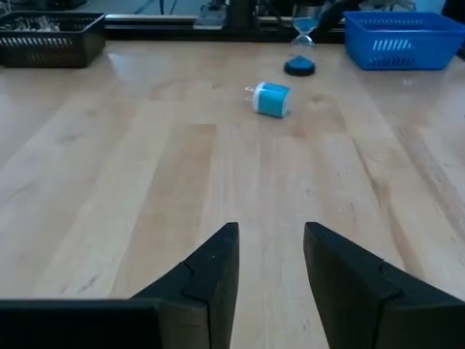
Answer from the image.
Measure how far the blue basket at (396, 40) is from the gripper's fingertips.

16.8 inches

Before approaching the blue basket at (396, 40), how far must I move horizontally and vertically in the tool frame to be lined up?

right by 7.9 inches, up by 3.4 inches

